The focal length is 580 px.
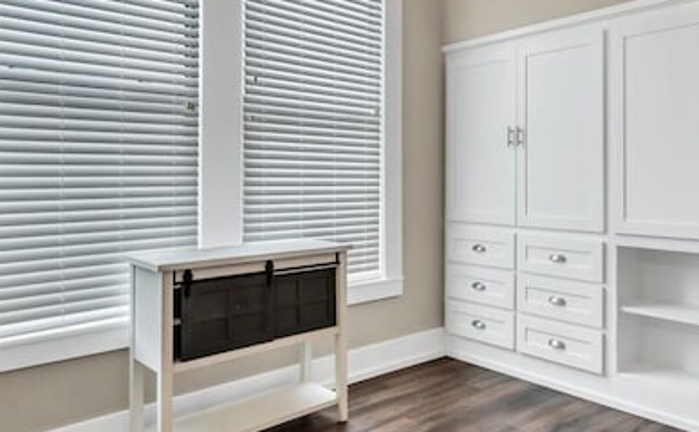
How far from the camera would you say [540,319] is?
311 cm

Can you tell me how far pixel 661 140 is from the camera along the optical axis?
2.52 m

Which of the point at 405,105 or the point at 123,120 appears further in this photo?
the point at 405,105

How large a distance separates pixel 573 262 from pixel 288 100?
1733 millimetres

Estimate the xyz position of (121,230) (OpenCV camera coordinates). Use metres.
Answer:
(-0.95, 0.06, 2.65)

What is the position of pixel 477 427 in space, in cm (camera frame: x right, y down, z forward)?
(61, 99, 265)

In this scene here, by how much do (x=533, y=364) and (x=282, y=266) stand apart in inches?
62.3

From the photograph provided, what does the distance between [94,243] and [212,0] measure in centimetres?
120

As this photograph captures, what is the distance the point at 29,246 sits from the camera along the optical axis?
2.44 meters

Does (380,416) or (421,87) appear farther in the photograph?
(421,87)

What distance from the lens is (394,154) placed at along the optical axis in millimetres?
3521

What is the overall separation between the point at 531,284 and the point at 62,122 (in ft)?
7.79

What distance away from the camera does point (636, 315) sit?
2799 millimetres

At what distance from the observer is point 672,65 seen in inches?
97.0

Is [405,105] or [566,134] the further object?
[405,105]

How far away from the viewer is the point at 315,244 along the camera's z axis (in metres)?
2.75

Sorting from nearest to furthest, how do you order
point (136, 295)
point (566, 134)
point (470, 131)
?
point (136, 295) → point (566, 134) → point (470, 131)

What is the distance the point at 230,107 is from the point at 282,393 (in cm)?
139

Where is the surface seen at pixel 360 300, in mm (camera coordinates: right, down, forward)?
(77, 494, 3390)

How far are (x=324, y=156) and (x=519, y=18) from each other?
139 cm

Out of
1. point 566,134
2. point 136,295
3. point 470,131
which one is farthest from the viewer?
point 470,131

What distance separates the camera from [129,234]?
105 inches

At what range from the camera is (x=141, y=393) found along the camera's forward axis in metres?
2.56
